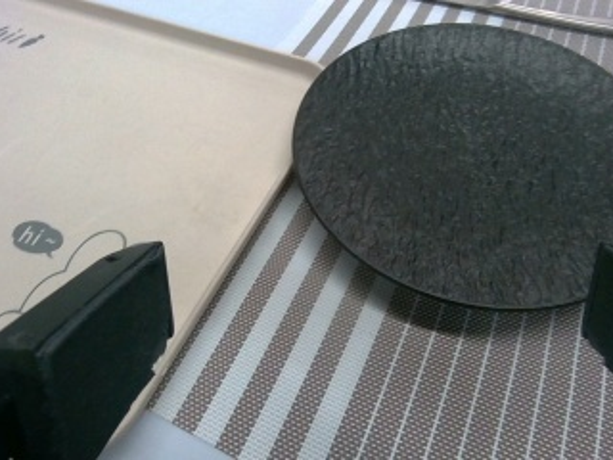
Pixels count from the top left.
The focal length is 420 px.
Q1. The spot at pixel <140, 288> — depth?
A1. around 81 mm

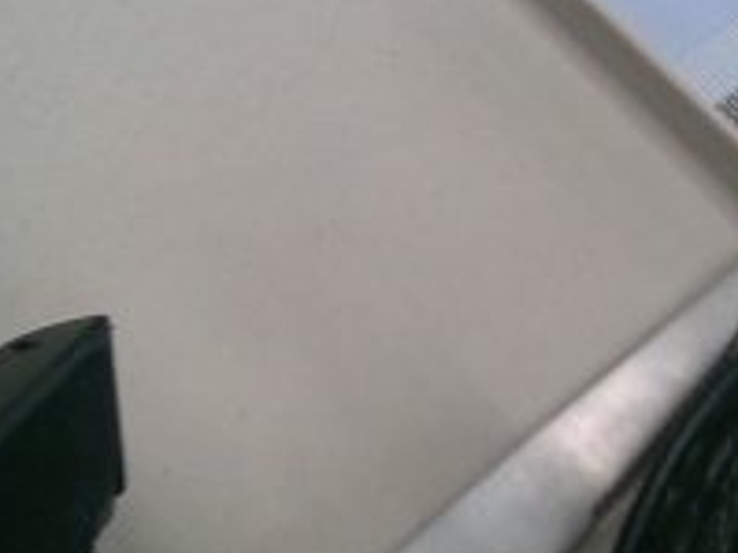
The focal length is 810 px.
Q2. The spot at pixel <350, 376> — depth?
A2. around 166 mm

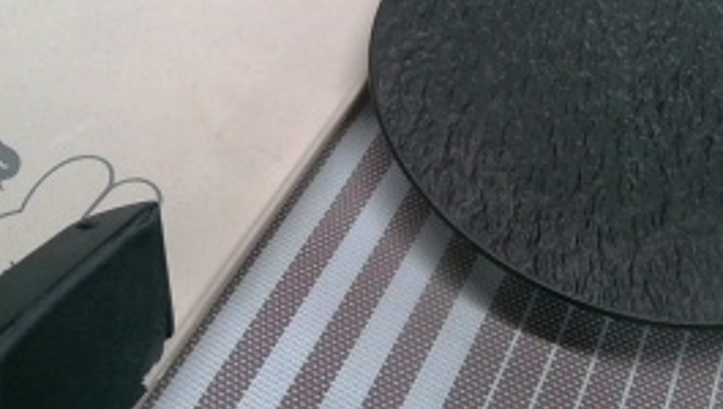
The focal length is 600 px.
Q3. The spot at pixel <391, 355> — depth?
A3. around 195 mm

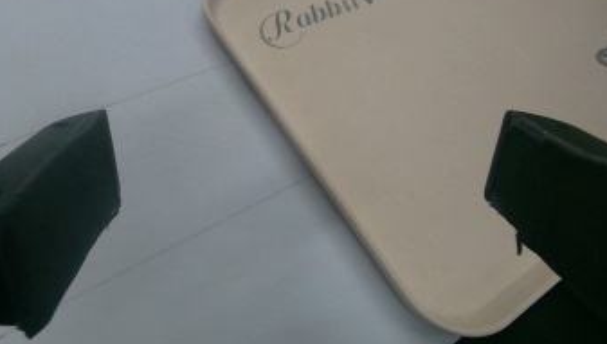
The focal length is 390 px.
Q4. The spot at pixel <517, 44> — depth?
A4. around 293 mm

